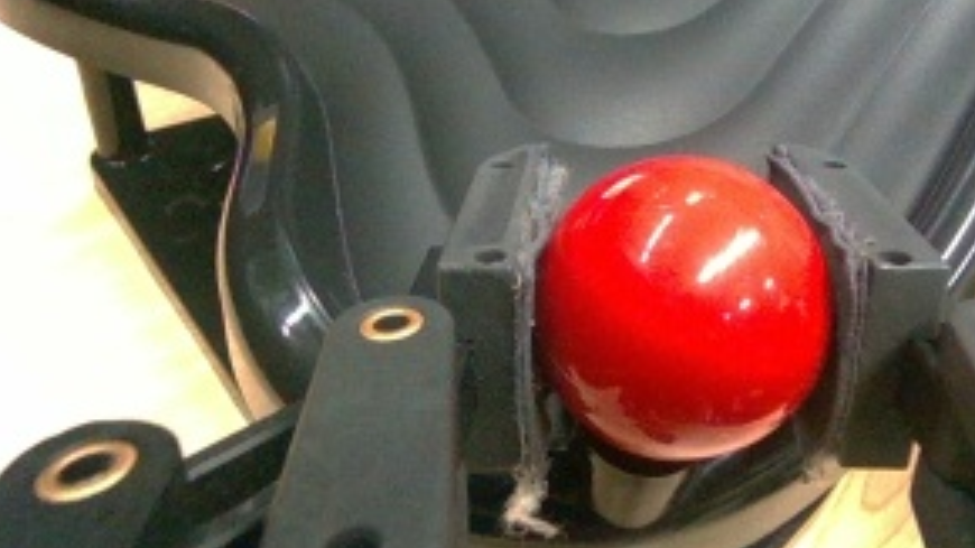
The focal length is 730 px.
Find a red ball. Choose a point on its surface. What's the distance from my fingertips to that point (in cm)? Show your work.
Where the fingertips would meet: at (654, 234), depth ≈ 11.4 cm
Red ball: at (684, 284), depth ≈ 7.4 cm
Forward = object depth - fingertip depth = 7.4 - 11.4 = -4.0 cm
Right of the fingertips ≈ 0.0 cm
Down from the fingertips ≈ 0.2 cm
Total distance = sqrt(forward^2 + right^2 + down^2) = sqrt((-4.0)^2 + 0.0^2 + 0.2^2) = 4.0 cm
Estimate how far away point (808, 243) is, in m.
0.082
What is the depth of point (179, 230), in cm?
24.5
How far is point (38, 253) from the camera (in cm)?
25.1
